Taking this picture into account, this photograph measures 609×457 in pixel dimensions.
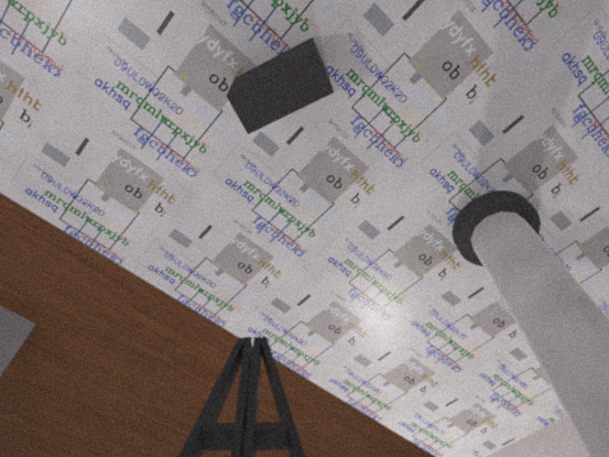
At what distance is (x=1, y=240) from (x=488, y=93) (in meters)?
1.402

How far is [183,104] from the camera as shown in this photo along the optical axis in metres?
0.427

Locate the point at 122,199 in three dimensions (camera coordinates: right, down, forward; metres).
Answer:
(-0.198, -0.031, 0.479)

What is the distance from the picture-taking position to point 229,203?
485 millimetres

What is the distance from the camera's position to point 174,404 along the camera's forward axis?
1723mm

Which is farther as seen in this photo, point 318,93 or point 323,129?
point 323,129

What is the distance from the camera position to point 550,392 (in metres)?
0.665

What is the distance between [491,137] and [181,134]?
312mm

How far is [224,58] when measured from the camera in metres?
0.407

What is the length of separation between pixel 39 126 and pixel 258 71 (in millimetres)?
230

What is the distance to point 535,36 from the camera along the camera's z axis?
40.5cm

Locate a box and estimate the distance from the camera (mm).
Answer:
[280,86], 359 mm

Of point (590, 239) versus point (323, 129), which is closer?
point (323, 129)

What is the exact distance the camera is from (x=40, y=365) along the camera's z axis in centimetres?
159.0

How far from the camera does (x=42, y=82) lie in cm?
41.3

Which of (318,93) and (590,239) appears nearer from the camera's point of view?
(318,93)

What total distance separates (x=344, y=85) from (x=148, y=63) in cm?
18.2

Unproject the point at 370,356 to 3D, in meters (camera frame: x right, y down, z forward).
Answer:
(0.092, 0.178, 0.616)
